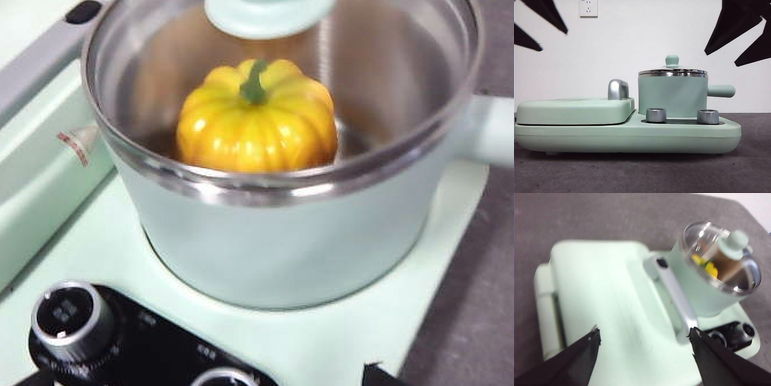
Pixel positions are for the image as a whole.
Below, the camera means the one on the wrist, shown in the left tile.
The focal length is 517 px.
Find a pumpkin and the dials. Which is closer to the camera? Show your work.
Pumpkin: at (258, 115), depth ~ 23.7 cm
Dials: at (206, 381), depth ~ 20.8 cm
Compare the depths: 20.8 < 23.7
Closer to the camera: dials
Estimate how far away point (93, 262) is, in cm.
27.2
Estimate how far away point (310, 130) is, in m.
0.234
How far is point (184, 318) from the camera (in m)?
0.247
